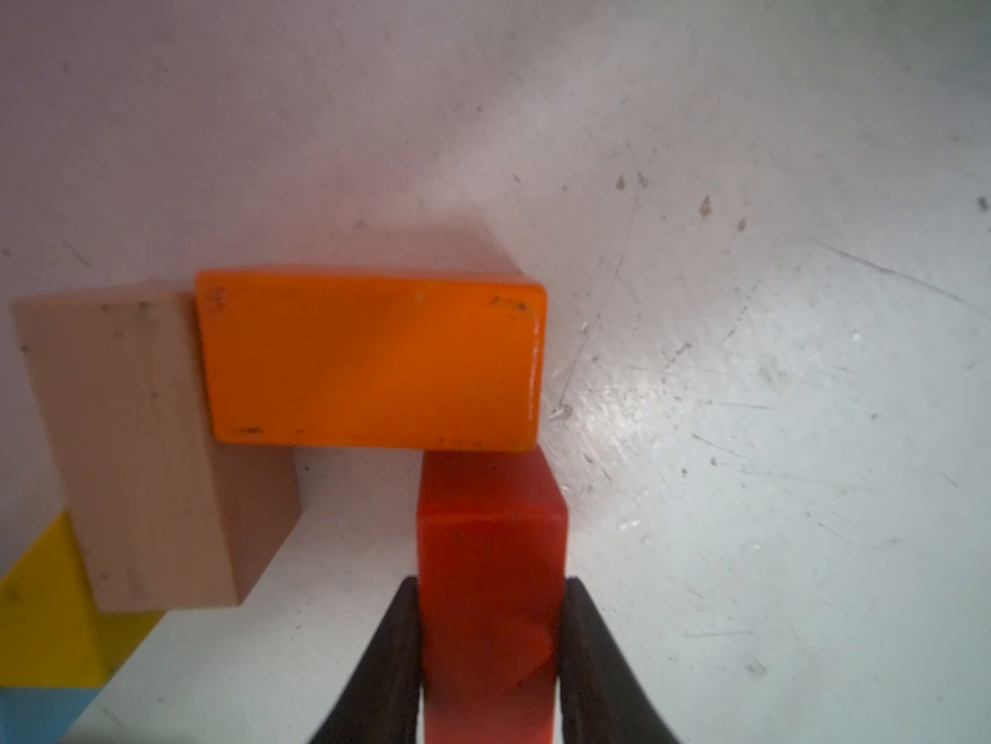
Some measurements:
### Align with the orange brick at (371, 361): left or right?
Left

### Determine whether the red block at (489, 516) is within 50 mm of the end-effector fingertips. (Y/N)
Y

